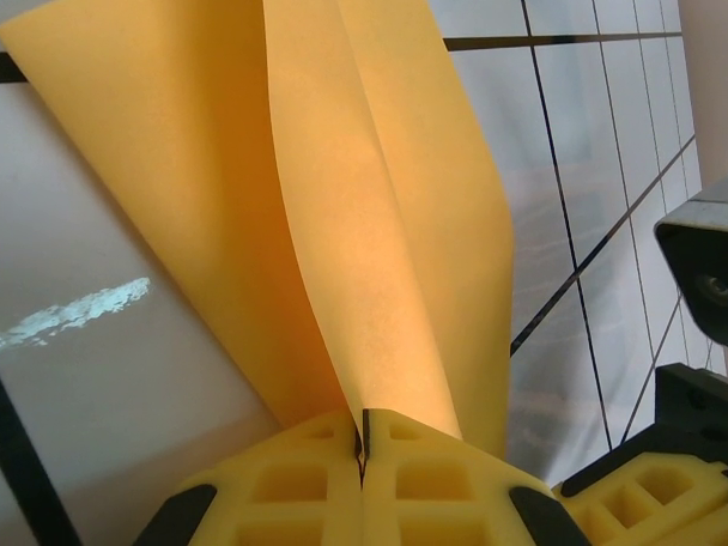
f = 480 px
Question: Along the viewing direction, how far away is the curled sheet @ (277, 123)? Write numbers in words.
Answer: nine centimetres

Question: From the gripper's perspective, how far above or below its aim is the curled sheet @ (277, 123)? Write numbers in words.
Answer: up six centimetres

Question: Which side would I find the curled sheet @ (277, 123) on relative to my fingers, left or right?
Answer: left

